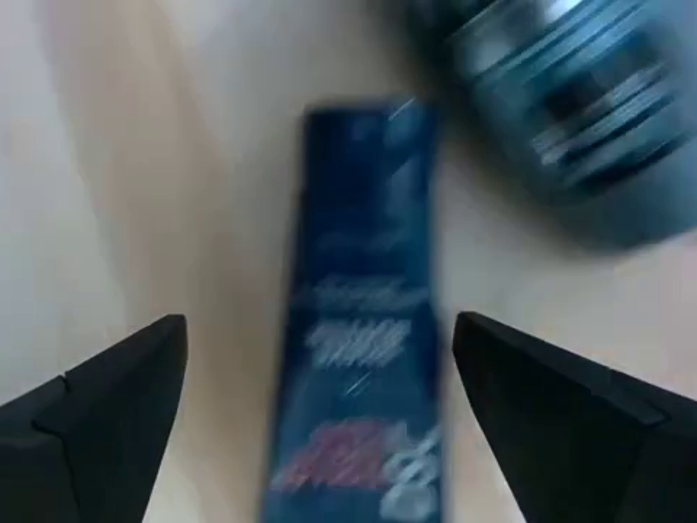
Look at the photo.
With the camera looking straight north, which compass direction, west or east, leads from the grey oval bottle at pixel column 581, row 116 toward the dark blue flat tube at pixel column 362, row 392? West
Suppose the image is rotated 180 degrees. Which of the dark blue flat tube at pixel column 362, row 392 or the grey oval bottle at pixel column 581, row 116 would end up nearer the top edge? The dark blue flat tube
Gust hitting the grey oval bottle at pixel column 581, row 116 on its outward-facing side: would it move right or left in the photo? Left
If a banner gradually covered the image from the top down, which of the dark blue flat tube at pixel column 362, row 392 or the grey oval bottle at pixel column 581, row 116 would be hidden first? The grey oval bottle
